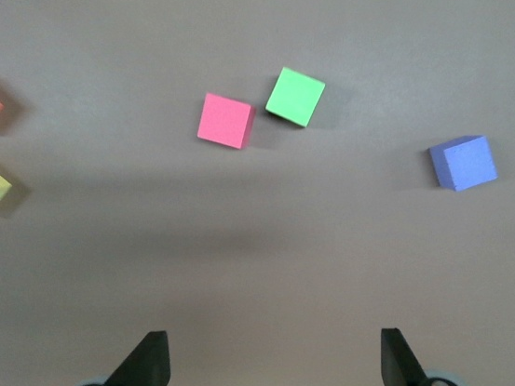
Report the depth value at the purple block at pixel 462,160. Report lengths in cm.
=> Looks like 48.3 centimetres.
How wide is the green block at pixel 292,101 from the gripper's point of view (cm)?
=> roughly 5.7 centimetres
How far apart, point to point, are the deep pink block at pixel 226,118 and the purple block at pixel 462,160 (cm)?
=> approx 31.9 centimetres
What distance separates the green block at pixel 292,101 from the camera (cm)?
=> The green block at pixel 292,101 sits about 47.0 centimetres away.
